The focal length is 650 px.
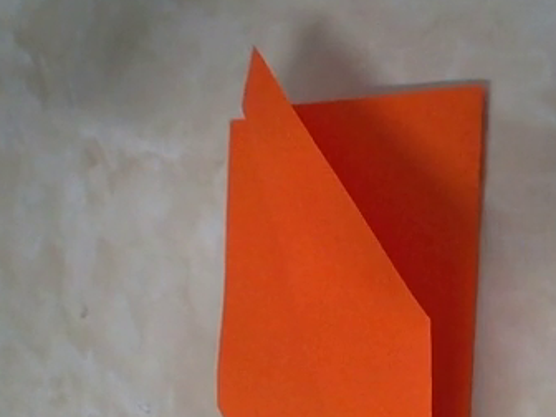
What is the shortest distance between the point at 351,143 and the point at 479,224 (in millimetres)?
47

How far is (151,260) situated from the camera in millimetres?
258

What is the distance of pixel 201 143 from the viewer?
241 millimetres

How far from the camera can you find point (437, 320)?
165 mm

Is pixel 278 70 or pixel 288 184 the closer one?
pixel 288 184

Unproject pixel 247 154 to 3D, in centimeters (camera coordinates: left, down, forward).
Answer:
(1.0, -1.8, 22.2)

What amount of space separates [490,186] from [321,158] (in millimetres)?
43

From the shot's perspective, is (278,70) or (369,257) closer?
(369,257)

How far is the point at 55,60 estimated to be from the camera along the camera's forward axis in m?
0.32

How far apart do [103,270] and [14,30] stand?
0.483 feet

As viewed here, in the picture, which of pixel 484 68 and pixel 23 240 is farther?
pixel 23 240

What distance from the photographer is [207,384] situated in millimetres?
230

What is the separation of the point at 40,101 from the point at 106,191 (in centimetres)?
7.5

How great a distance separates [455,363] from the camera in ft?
0.53

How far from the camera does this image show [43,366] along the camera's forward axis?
1.026ft

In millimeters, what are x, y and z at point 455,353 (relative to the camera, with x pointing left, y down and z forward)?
(-45, 37, 161)

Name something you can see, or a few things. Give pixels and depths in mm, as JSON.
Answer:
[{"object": "paper", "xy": [340, 346], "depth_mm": 170}]

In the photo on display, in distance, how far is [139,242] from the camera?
0.26 metres
